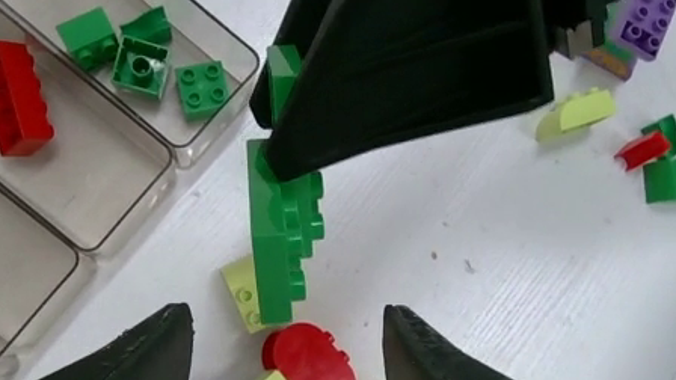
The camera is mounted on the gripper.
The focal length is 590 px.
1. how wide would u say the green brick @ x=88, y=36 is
Approximately 1.3 in.
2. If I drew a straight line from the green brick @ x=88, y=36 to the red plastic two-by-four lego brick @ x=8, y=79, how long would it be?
Approximately 2.2 in.
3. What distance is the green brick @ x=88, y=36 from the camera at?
Approximately 14.5 in.
